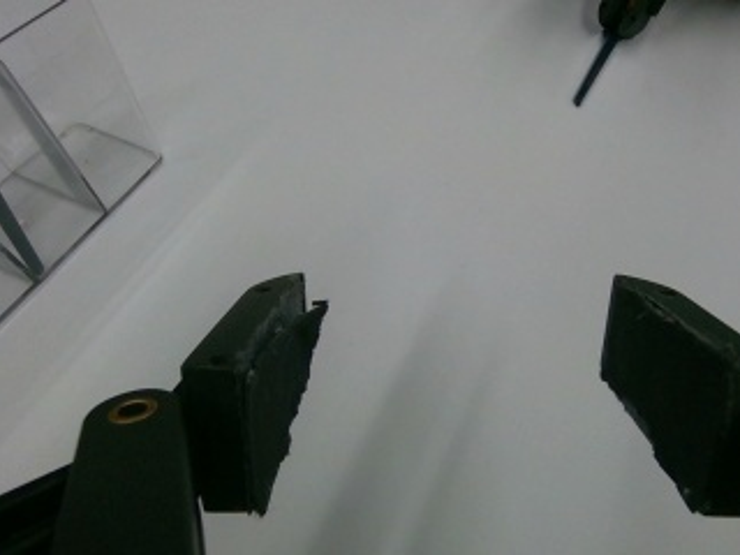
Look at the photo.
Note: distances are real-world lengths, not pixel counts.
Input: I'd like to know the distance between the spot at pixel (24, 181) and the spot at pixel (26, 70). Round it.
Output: 0.04 m.
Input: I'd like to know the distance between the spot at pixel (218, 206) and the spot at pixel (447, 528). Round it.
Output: 0.17 m.
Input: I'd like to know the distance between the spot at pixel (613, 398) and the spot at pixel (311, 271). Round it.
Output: 0.14 m.
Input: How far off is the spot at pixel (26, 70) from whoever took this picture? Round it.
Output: 0.18 m.
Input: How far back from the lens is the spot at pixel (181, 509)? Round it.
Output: 0.05 m.
